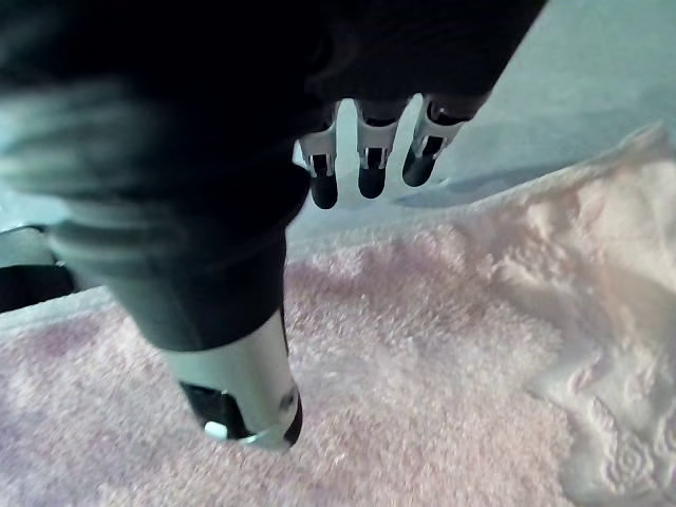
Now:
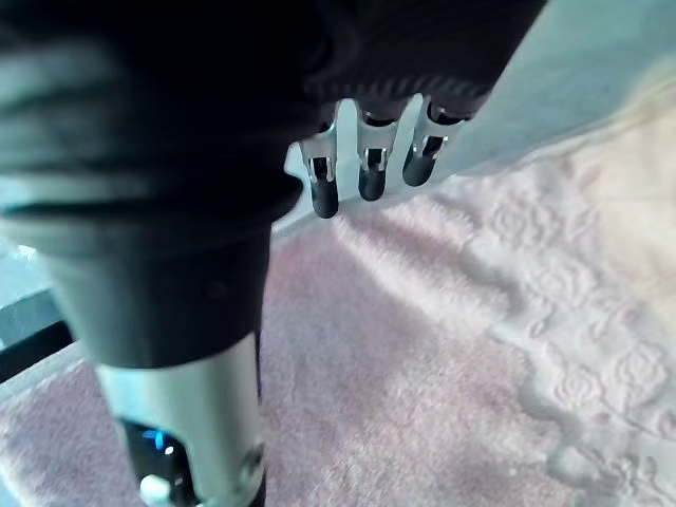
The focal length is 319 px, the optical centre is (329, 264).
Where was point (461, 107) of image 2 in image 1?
on the gripper
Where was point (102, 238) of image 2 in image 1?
on the gripper
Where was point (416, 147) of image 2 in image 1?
on the gripper
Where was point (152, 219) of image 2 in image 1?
on the gripper
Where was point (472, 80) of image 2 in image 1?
on the gripper
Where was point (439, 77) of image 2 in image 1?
on the gripper
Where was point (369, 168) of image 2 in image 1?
on the gripper
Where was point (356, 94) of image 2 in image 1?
on the gripper
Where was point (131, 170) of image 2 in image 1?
on the gripper
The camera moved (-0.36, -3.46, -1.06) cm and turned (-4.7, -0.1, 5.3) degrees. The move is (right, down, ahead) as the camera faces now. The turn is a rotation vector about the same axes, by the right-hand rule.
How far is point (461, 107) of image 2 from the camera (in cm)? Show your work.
Match in image 1: it moves with the camera, so can't triangulate
Depth by eye ≈ 9.5 cm
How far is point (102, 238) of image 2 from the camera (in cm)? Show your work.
Match in image 1: it moves with the camera, so can't triangulate
Depth by eye ≈ 4.6 cm
